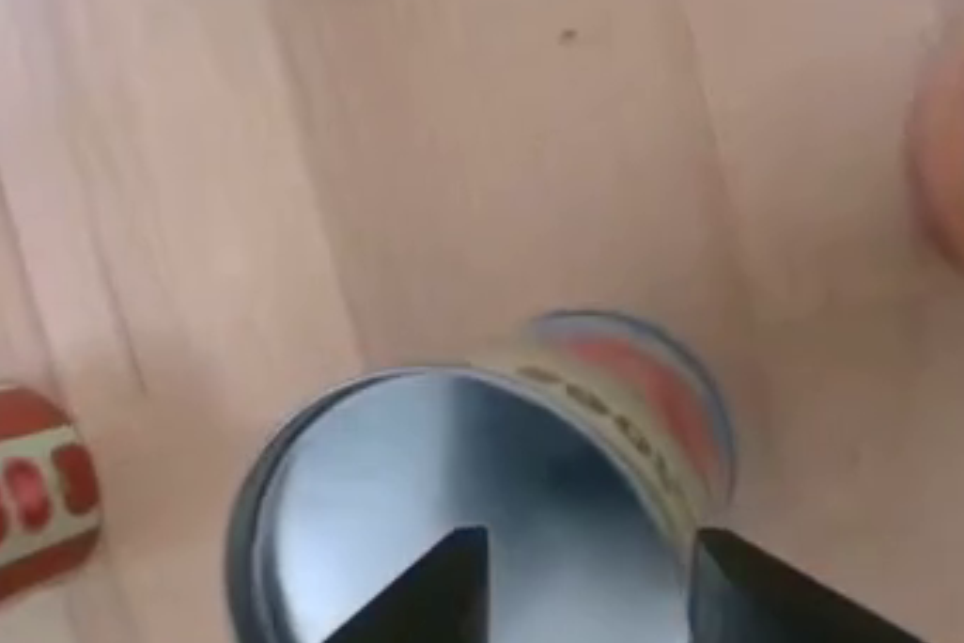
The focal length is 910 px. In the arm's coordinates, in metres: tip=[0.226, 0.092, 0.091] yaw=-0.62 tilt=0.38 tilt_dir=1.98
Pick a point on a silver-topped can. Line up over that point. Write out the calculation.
Silver-topped can: at (565, 616)
Going straight down, the gripper lands at: (624, 556)
Offset right in the picture ~ -0.007 m
Offset up in the picture ~ -0.009 m
Picture right, in the arm's axes = (cos(yaw), sin(yaw)) = (cos(-0.62), sin(-0.62)) = (0.814, -0.581)
Picture up, in the arm's axes = (-sin(yaw), cos(yaw)) = (0.581, 0.814)
Move = offset right * picture right + offset up * picture up = -0.007 * (0.814, -0.581) + (-0.009) * (0.581, 0.814) = (-0.011, -0.003) m
Goal = tip + move = (0.226, 0.092) + (-0.011, -0.003) = (0.215, 0.089) m
Length of the move = sqrt((-0.011)**2 + (-0.003)**2) = 0.011 m
Lined up before moving (within 0.02 m)? 0.011 < 0.02, so yes
